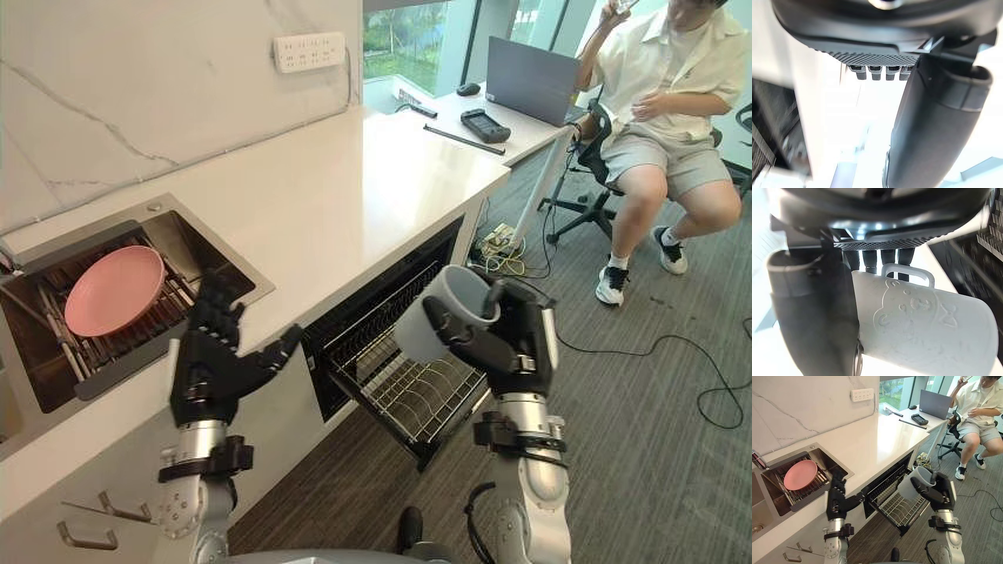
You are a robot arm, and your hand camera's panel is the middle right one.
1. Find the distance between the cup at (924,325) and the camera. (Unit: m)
0.072 m
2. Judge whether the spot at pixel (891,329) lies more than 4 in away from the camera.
no
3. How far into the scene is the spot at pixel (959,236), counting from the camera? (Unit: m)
0.579 m
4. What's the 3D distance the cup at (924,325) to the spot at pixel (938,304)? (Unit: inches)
0.7 in
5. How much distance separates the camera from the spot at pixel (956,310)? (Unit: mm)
75 mm
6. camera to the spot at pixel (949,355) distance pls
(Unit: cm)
6.6 cm
